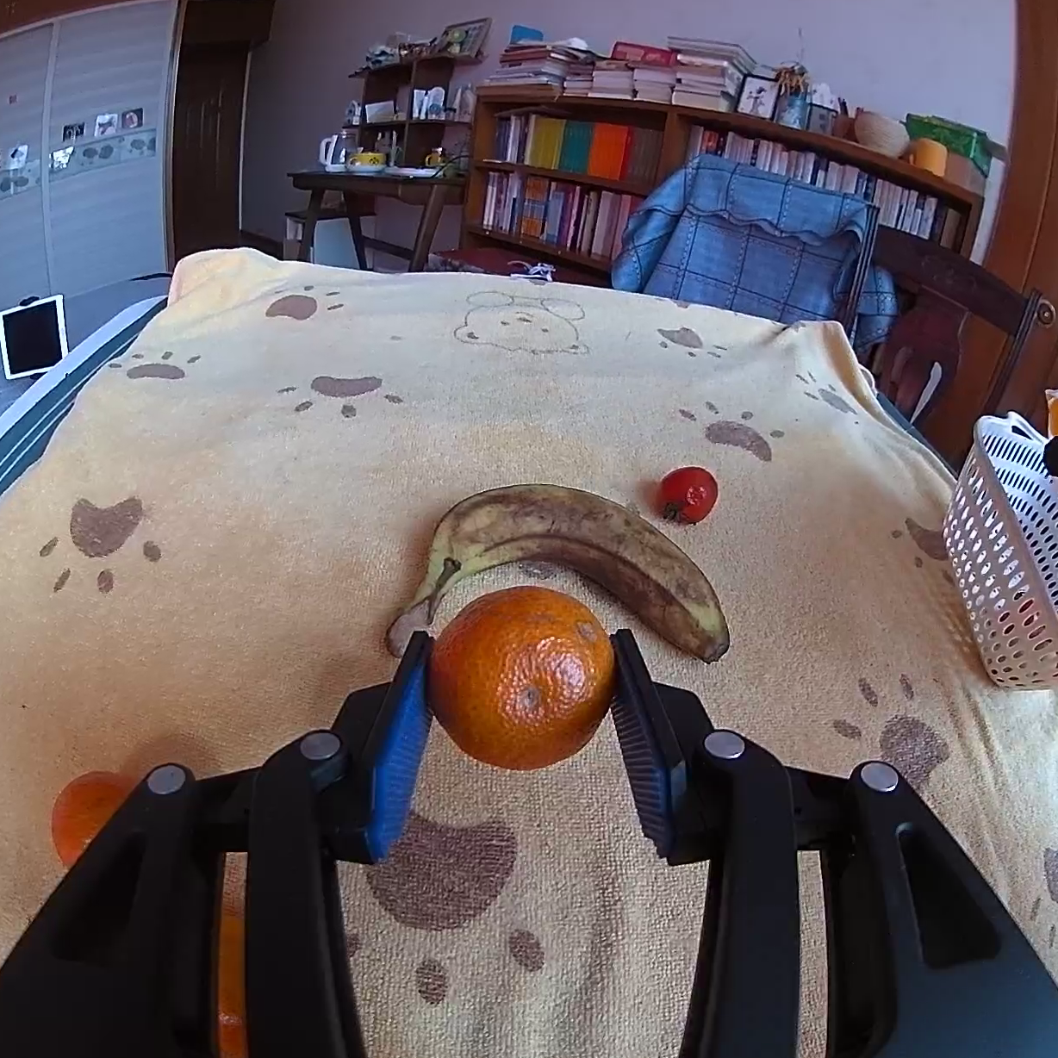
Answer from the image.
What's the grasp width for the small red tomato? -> Approx. 2.8 cm.
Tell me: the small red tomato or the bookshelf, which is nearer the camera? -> The small red tomato.
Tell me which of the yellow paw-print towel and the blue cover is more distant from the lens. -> The blue cover.
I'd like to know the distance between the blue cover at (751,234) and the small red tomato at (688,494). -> Approx. 101.9 cm.
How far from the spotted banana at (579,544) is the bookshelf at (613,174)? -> Approx. 157.6 cm.
